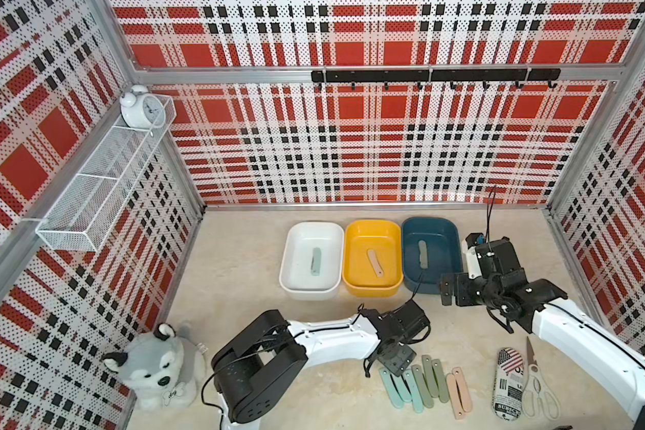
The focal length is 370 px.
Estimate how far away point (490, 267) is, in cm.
65.7
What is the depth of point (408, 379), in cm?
87.1
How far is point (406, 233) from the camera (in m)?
1.10
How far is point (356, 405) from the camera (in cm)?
84.2
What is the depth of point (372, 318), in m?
0.68
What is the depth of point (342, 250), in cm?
104.0
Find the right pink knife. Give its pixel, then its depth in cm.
(462, 408), 82.6 cm
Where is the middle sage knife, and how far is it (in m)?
(429, 377), 0.871 m
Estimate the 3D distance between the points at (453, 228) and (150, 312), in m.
0.87
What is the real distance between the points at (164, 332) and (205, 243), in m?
0.48
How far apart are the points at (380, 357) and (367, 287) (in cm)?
34.5
